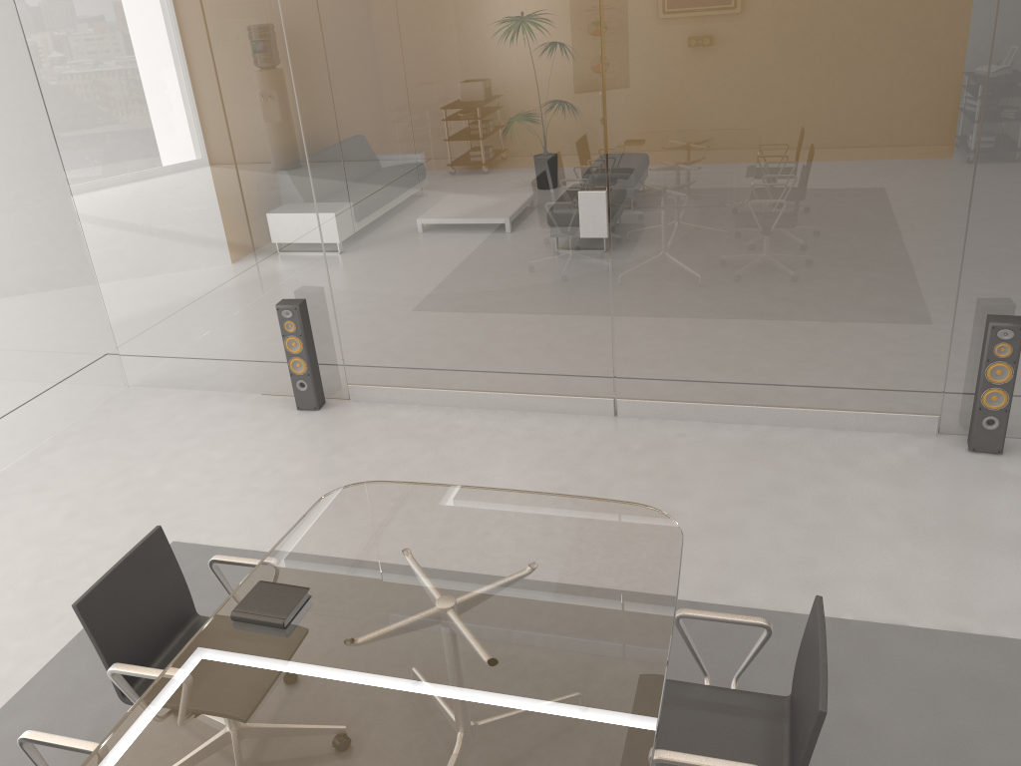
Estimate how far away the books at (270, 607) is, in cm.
267.1
